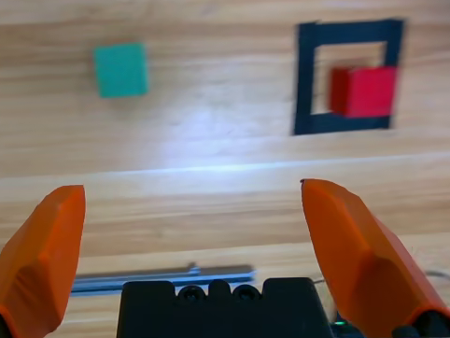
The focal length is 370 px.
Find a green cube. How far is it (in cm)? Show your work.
Pixel: (120, 68)
Opposite edges: (94, 73), (147, 68)
Size in pixels = sqrt((147 - 94)^2 + (73 - 68)^2) = 53 px
Actual size ≈ 4.3 cm
Distance from the camera = focal length * actual size / size in pixels = 370 * 4.3 / 53 = 30.0 cm
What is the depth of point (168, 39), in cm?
32.9
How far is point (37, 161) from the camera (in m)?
0.356
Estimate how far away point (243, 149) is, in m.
0.363
